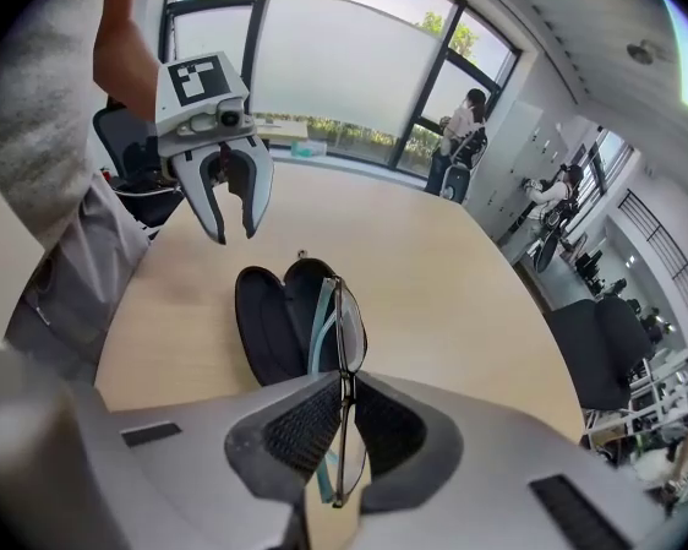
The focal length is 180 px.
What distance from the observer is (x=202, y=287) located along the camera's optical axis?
24.2 centimetres

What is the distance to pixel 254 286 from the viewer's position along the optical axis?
22.9 centimetres

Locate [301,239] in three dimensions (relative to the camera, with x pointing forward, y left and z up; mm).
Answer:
(354, 82, 69)

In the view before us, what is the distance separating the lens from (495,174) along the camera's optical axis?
5.240 feet

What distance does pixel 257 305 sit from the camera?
22.0cm

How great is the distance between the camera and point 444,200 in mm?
737

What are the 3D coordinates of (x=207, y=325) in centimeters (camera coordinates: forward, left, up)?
(21.1, 18.2, -6.5)

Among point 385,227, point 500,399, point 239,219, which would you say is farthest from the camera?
point 385,227

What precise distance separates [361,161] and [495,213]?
1826 mm

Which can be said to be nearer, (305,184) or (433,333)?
(433,333)

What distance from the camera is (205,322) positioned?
0.695 ft

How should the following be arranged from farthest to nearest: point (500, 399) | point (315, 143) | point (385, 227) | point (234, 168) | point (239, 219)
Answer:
point (315, 143), point (385, 227), point (239, 219), point (500, 399), point (234, 168)

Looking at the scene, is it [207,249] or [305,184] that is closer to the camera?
[207,249]

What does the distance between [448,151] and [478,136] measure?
1.061ft

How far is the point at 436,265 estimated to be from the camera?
1.352ft

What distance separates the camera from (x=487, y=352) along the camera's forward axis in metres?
0.287

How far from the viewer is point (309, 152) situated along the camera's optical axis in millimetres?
1730

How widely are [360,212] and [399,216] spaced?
126mm

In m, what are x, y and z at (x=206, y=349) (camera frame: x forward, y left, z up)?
(0.192, 0.173, -0.092)

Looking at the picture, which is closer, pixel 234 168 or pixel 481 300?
pixel 234 168

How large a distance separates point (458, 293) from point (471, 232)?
380 mm

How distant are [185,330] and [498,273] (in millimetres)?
749

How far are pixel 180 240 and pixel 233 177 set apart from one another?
0.198 metres
